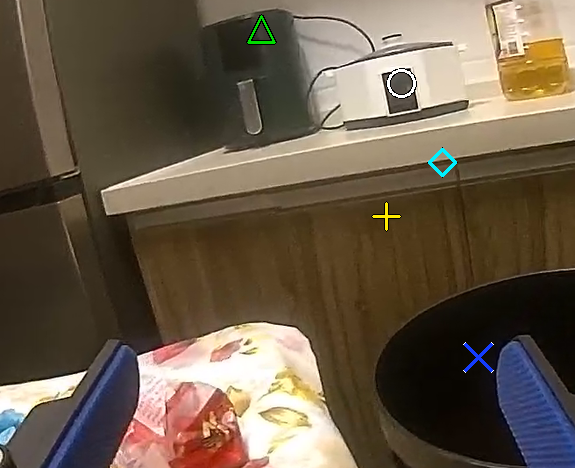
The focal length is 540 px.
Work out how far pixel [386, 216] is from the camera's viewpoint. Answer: 83.8 centimetres
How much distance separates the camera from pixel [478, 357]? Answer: 38.1 centimetres
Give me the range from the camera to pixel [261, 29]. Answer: 116.2 centimetres
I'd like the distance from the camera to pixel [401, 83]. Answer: 99.0 centimetres
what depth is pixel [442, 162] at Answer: 77.7 centimetres
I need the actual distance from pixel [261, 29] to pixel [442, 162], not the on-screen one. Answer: 59.7 centimetres
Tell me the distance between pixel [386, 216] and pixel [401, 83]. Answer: 30.6 centimetres
